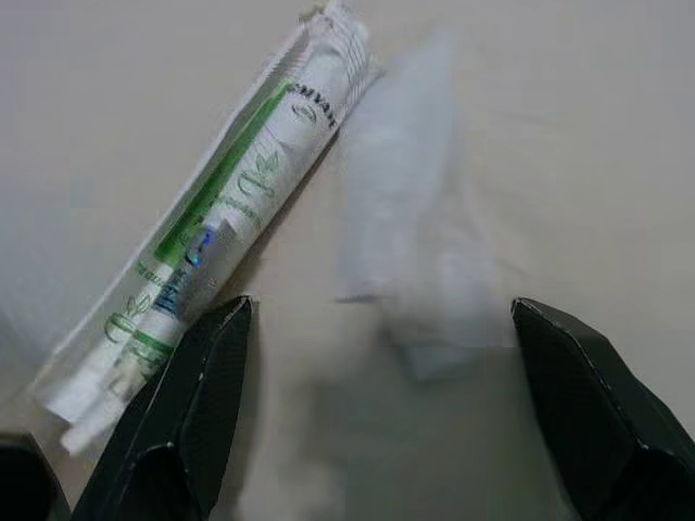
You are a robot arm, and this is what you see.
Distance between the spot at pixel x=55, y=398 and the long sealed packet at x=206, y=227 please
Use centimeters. I'd say 4.7 centimeters.
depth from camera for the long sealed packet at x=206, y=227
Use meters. I'd say 0.101 meters.
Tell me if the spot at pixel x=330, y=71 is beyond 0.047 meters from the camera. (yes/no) yes
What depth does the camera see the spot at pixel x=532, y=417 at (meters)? 0.102 meters.
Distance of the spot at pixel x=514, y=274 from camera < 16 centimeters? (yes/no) yes
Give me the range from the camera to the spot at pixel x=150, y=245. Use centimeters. I'd estimate 10.0 centimeters.
